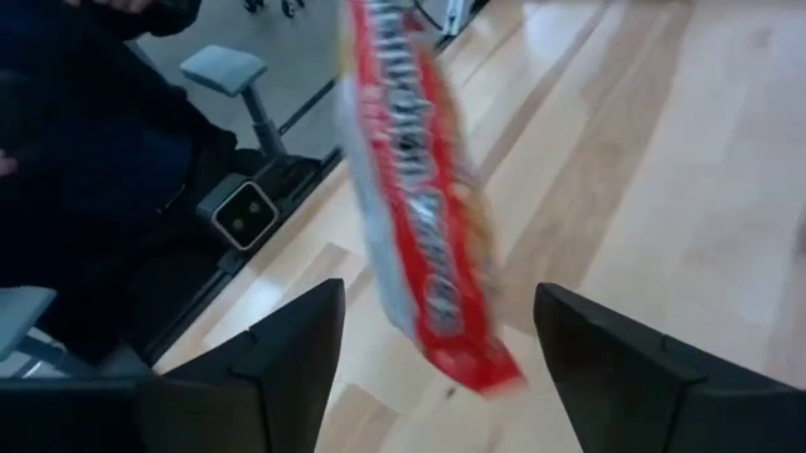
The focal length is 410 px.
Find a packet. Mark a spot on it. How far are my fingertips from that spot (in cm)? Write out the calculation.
Where the fingertips would meet: at (442, 298), depth ~ 10.9 cm
Packet: at (421, 200), depth ~ 10.5 cm
Ahead = object depth - fingertip depth = 10.5 - 10.9 = -0.4 cm
Right of the fingertips ~ -0.6 cm
Down from the fingertips ~ -2.6 cm
Distance = sqrt(ahead**2 + right**2 + down**2) = sqrt((-0.4)**2 + (-0.6)**2 + (-2.6)**2) = 2.7 cm
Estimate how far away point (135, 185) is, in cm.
67.4
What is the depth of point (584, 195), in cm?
27.7
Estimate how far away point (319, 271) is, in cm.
30.5
